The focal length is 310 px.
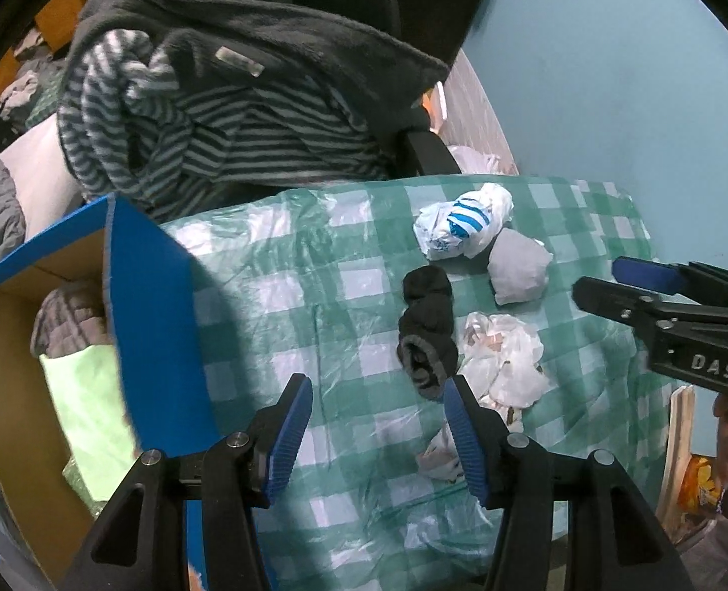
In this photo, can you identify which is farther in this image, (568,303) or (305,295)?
(568,303)

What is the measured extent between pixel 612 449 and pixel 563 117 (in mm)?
569

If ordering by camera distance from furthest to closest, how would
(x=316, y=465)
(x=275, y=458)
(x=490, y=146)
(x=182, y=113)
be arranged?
(x=490, y=146), (x=182, y=113), (x=316, y=465), (x=275, y=458)

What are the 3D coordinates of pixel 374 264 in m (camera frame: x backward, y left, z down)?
(-0.243, -0.008, -0.024)

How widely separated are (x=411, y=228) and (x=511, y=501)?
225 millimetres

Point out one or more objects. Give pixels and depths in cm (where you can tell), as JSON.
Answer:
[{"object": "black sock", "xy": [427, 333], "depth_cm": 19.2}, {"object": "box", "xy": [147, 314], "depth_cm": 14.4}, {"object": "light green cloth", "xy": [87, 403]}]

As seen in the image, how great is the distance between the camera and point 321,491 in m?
0.20

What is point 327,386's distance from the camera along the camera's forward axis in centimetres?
22.1

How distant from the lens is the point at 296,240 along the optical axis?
0.24 metres

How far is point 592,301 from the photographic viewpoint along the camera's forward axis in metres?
0.13

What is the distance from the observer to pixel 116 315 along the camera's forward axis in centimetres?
11.1

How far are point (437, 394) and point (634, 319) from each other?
0.15 metres

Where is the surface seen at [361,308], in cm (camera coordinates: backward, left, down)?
(-23.5, 0.2, 1.0)

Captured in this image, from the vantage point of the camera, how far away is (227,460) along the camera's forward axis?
6.7 centimetres

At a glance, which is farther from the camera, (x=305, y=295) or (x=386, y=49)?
(x=386, y=49)

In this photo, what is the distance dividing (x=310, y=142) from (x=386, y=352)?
1.033 feet

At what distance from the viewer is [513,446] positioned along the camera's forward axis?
7.0cm

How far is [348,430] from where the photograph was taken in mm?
216
